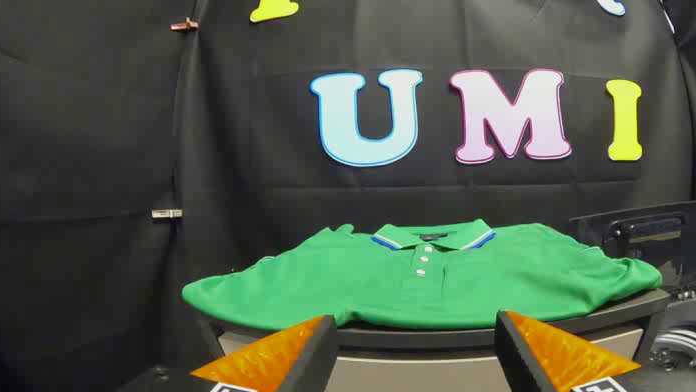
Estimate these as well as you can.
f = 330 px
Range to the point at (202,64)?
39.0 in.
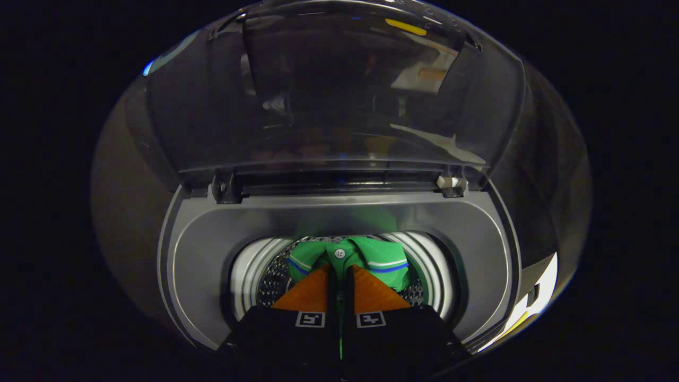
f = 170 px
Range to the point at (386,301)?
3.3 in.
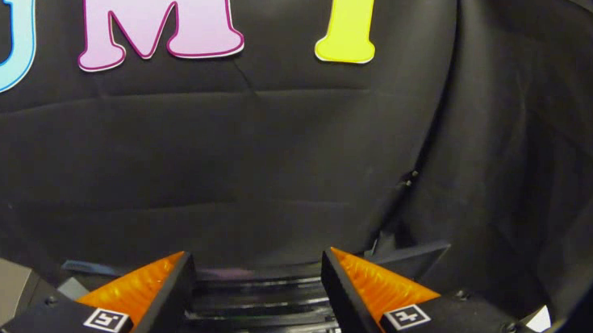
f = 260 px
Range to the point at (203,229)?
28.9 in.
